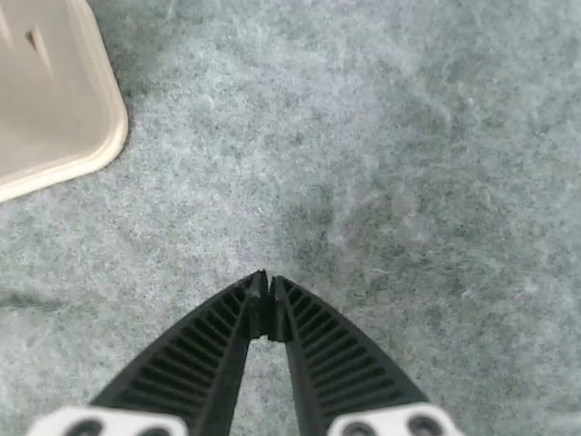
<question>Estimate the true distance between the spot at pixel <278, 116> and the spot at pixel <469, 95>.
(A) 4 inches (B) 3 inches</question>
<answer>(B) 3 inches</answer>
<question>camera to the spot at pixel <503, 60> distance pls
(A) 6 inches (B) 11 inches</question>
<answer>(A) 6 inches</answer>
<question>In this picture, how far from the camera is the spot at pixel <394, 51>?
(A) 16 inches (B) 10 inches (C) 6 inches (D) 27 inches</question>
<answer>(C) 6 inches</answer>
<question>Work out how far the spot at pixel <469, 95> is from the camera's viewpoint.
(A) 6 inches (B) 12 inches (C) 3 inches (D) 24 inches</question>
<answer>(A) 6 inches</answer>
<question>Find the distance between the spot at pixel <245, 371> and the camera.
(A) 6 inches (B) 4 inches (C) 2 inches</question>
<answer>(A) 6 inches</answer>
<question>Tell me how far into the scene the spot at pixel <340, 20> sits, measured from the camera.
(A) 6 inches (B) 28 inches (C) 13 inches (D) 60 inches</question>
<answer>(A) 6 inches</answer>
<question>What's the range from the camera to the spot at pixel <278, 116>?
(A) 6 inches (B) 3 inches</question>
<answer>(A) 6 inches</answer>
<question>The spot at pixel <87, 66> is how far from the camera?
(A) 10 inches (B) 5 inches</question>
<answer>(B) 5 inches</answer>
